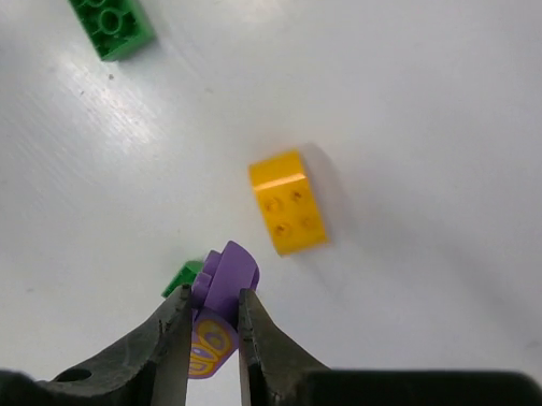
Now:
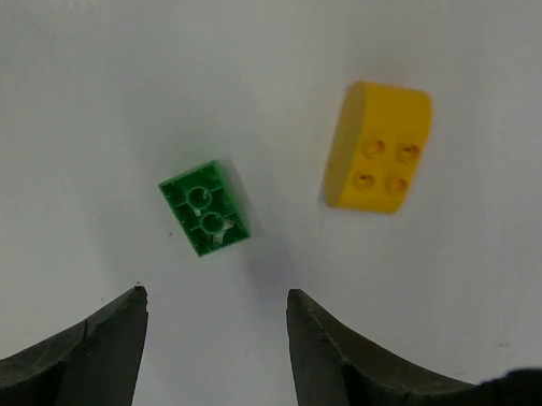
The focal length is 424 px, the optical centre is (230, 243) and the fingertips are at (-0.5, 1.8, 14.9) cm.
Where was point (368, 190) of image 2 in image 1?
[291, 234]
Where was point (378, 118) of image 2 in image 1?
[264, 185]
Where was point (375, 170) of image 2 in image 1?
[286, 218]
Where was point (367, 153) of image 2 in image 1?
[272, 209]
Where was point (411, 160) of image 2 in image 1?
[306, 201]
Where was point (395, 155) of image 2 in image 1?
[293, 202]
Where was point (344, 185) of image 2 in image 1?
[274, 237]
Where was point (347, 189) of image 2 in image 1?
[276, 240]
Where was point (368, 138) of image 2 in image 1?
[266, 199]
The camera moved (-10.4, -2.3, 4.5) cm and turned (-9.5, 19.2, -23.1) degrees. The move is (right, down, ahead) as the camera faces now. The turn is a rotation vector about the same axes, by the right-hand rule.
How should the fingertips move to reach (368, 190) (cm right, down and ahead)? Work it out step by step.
Same point in image 1: (291, 234)
Lens distortion: small
Without the rotation = (291, 234) rotated by (9.5, -19.2, 23.1) degrees = (164, 160)
Shift in x = 164 - 368 = -204 px
Pixels from centre = 164 - 230 = -66 px
Depth = (focal length * move right - pixels from centre * move ahead) / shift = (424 * (-10.4) - (-66) * 4.5) / (-204) = (-4409.6 - (-297)) / (-204) = -4112.6 / (-204) = 20.2 cm
Right of the camera = (x - centre x) * depth / focal length = (368 - 230) * 20.2 / 424 = 6.6 cm
Down from the camera = (y - centre y) * depth / focal length = (190 - 243) * 20.2 / 424 = -2.5 cm
From the fingertips = (right, down, depth) - fingertips = (6.6, -2.5, 20.2) - (-0.5, 1.8, 14.9) = (7.1, -4.3, 5.3) cm
Would the fingertips close on that exact spot? no
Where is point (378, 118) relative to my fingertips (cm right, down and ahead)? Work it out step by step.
Same point in image 1: (264, 185)
Lens distortion: small
Without the rotation = (264, 185) rotated by (9.5, -19.2, 23.1) degrees = (158, 100)
Shift in x = 158 - 378 = -220 px
Pixels from centre = 158 - 230 = -72 px
Depth = (focal length * move right - pixels from centre * move ahead) / shift = (424 * (-10.4) - (-72) * 4.5) / (-220) = (-4409.6 - (-324)) / (-220) = -4085.6 / (-220) = 18.6 cm
Right of the camera = (x - centre x) * depth / focal length = (378 - 230) * 18.6 / 424 = 6.5 cm
Down from the camera = (y - centre y) * depth / focal length = (118 - 243) * 18.6 / 424 = -5.5 cm
From the fingertips = (right, down, depth) - fingertips = (6.5, -5.5, 18.6) - (-0.5, 1.8, 14.9) = (7.0, -7.3, 3.7) cm
Would the fingertips close on that exact spot? no
